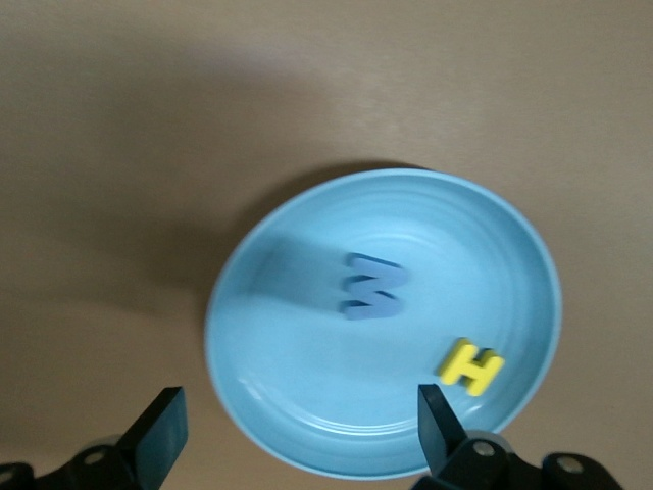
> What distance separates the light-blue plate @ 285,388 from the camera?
24.1 cm
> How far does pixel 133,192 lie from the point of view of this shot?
20.4 cm
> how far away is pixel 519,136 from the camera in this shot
21.3 cm
